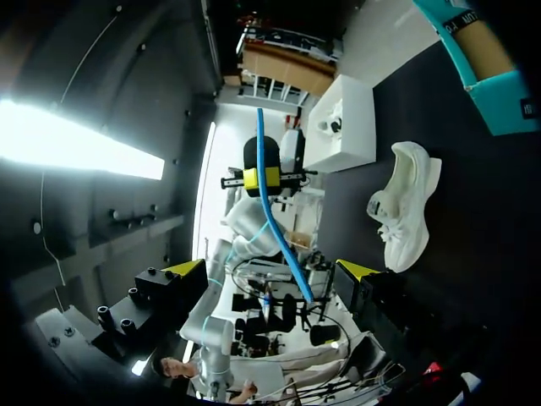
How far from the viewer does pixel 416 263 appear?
0.28 metres

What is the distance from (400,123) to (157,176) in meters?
2.68

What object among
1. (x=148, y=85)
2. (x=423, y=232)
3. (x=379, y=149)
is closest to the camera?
(x=423, y=232)

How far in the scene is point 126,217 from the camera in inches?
97.92

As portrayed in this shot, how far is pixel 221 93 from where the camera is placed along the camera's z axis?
4545 millimetres

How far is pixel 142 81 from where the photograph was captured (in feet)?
6.48

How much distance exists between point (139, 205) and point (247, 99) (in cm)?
401.0

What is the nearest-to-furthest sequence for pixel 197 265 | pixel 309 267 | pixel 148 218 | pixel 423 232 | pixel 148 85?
1. pixel 197 265
2. pixel 423 232
3. pixel 309 267
4. pixel 148 85
5. pixel 148 218

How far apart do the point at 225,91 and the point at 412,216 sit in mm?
5633

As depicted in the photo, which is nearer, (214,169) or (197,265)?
(197,265)

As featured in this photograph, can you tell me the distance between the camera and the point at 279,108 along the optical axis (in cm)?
468.3

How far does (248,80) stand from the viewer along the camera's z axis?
13.431 feet

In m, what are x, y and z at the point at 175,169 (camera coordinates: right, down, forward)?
(-2.710, -0.840, 4.473)

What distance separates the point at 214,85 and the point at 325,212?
5.00 metres

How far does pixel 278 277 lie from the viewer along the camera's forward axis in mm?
2311

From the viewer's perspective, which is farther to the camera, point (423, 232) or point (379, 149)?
point (379, 149)

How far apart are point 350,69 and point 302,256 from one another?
9.693 ft

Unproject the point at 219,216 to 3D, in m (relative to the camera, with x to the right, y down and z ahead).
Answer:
(-1.465, 0.462, 4.840)

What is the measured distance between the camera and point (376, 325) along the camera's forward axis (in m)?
0.05

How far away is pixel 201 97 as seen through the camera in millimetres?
4488

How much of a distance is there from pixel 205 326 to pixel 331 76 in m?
3.75

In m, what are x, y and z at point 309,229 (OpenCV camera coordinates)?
(0.694, 0.552, 3.204)

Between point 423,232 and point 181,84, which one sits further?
point 181,84
